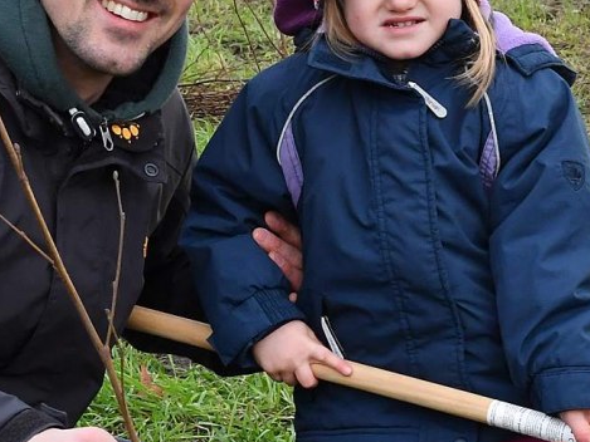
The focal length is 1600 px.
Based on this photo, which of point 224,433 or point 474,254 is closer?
point 474,254

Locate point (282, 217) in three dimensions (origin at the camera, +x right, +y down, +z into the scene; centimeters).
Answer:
(-2, 0, 245)

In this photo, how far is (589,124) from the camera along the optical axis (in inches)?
222

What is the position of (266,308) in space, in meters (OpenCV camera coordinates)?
(-0.04, 0.13, 2.33)

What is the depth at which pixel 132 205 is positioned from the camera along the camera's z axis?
2.31m

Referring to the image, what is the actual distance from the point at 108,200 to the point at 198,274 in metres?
0.23

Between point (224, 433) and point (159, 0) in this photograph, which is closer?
point (159, 0)

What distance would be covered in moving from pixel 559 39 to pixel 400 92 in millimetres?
4634

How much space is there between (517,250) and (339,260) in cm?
27

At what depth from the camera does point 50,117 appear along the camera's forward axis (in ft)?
7.04

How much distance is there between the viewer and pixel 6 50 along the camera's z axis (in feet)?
6.96

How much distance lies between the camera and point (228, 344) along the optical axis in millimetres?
2358

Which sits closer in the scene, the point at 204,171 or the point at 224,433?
the point at 204,171

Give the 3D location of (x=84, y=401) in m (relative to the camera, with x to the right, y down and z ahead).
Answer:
(-0.31, 0.27, 2.35)

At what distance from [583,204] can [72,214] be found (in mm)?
712

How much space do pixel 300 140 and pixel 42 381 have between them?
0.53m

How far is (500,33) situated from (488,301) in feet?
1.31

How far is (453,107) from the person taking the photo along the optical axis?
7.57ft

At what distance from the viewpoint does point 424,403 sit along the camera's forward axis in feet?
7.28

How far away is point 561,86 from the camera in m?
2.32

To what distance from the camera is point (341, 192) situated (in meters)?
2.33
